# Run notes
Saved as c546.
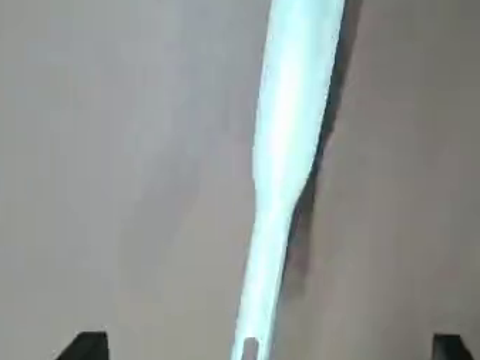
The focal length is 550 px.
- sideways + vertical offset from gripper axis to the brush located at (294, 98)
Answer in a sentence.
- The horizontal and vertical correction to target the brush located at (294, 98) is 0mm to the right and 66mm up.
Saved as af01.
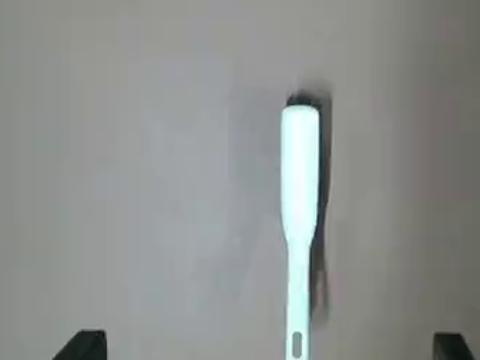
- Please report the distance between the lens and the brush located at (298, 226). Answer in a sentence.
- In this image, the depth of the brush located at (298, 226) is roughly 579mm.
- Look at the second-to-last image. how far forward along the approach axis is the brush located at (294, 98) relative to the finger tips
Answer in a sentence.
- Moving straight along its axis, the tool tip reaches the level of the brush located at (294, 98) after 171mm.
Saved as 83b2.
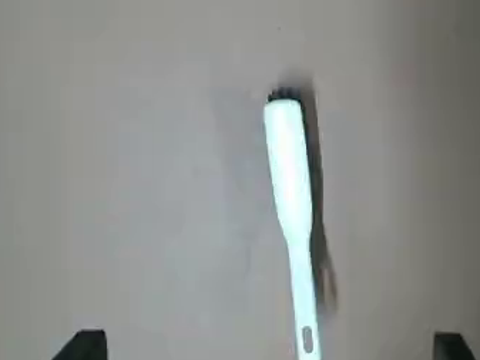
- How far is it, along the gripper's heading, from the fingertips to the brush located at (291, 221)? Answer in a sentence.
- Looking down the gripper's axis, the fingertips are behind the brush located at (291, 221) by 415mm.
